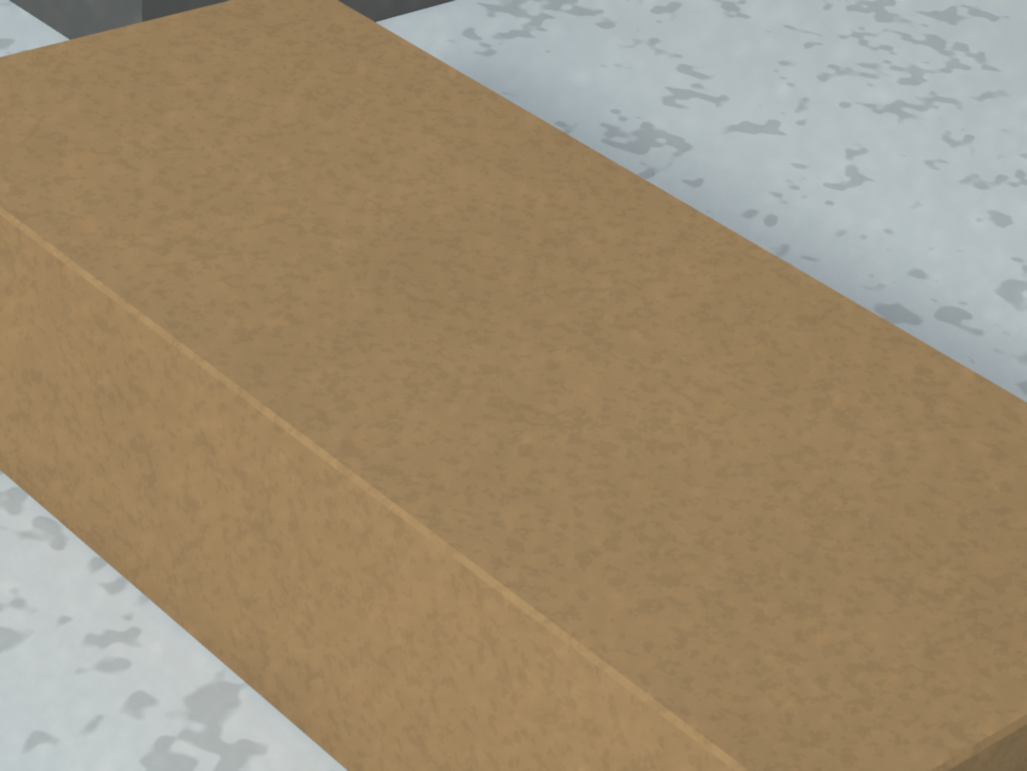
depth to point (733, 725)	33.8 cm
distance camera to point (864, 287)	55.4 cm
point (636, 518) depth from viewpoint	37.6 cm
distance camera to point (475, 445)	38.9 cm
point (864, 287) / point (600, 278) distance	13.3 cm
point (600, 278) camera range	43.6 cm
